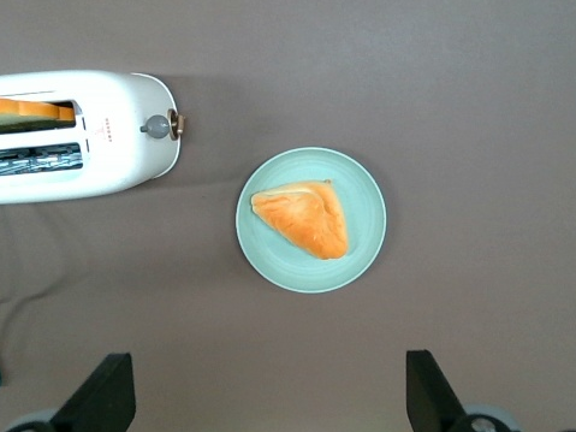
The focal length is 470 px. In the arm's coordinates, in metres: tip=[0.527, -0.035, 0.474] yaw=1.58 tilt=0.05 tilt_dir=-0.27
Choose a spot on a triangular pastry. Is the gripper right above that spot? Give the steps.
Triangular pastry: pixel (301, 220)
Going straight down, the gripper lands at: (302, 166)
Gap right in the picture ≈ -0.003 m
Gap up in the picture ≈ -0.064 m
Picture right, in the arm's axes = (cos(yaw), sin(yaw)) = (cos(1.58), sin(1.58)) = (-0.009, 1.000)
Picture up, in the arm's axes = (-sin(yaw), cos(yaw)) = (-1.000, -0.009)
Move = gap right * picture right + gap up * picture up = -0.003 * (-0.009, 1.000) + (-0.064) * (-1.000, -0.009) = (0.064, -0.002) m
Goal = tip + move = (0.527, -0.035) + (0.064, -0.002) = (0.591, -0.037) m
Length of the move = sqrt(0.064^2 + (-0.002)^2) = 0.064 m
Lined up (within 0.02 m)? 0.064 >= 0.02, so no
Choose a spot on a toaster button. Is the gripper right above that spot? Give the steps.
Toaster button: pixel (156, 126)
Going straight down, the gripper lands at: (302, 166)
Gap right in the picture ≈ -0.145 m
Gap up in the picture ≈ 0.062 m
Picture right, in the arm's axes = (cos(yaw), sin(yaw)) = (cos(1.58), sin(1.58)) = (-0.009, 1.000)
Picture up, in the arm's axes = (-sin(yaw), cos(yaw)) = (-1.000, -0.009)
Move = gap right * picture right + gap up * picture up = -0.145 * (-0.009, 1.000) + 0.062 * (-1.000, -0.009) = (-0.061, -0.146) m
Goal = tip + move = (0.527, -0.035) + (-0.061, -0.146) = (0.466, -0.181) m
Length of the move = sqrt((-0.061)^2 + (-0.146)^2) = 0.158 m
Lined up (within 0.02 m)? 0.158 >= 0.02, so no
